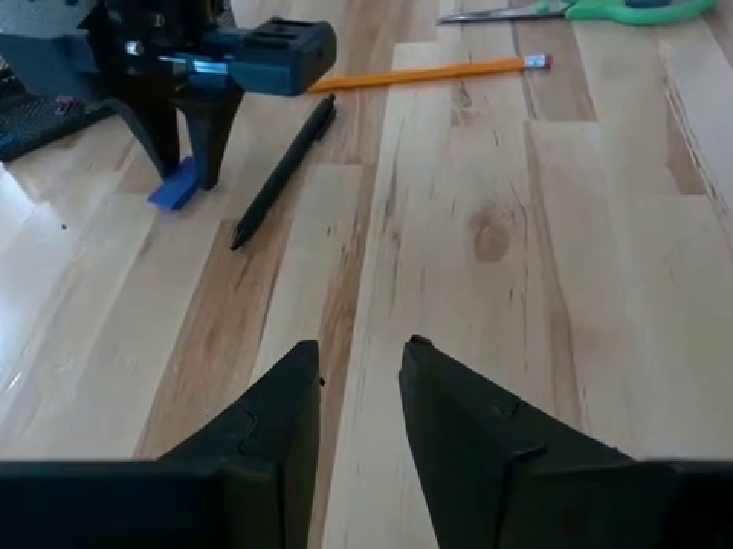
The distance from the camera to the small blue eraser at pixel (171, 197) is 11.8in.
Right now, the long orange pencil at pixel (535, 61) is 12.3in from the gripper tips.
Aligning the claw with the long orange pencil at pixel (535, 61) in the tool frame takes 5.3in right and 3.2in up.
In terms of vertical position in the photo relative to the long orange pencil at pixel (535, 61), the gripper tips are further down.
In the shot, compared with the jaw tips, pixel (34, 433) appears lower.
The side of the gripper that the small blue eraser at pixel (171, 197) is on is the left.
